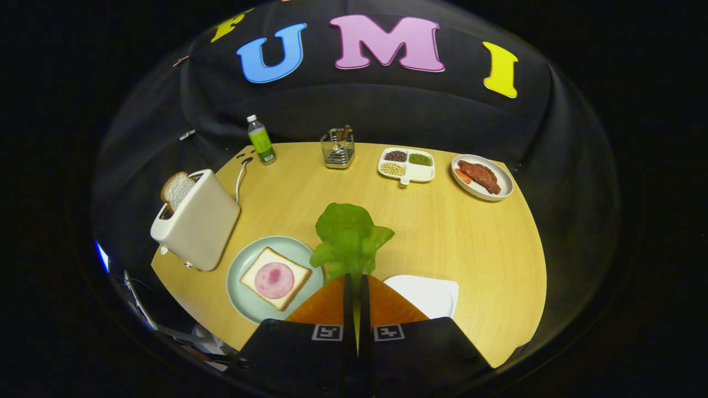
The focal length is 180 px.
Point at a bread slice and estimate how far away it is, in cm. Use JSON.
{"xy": [269, 256], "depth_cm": 29.6}
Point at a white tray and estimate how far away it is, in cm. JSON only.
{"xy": [418, 173], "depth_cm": 47.2}
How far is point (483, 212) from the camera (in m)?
0.38
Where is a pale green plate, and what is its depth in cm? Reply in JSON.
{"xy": [251, 305], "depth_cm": 23.5}
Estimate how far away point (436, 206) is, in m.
0.40
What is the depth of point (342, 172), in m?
0.53
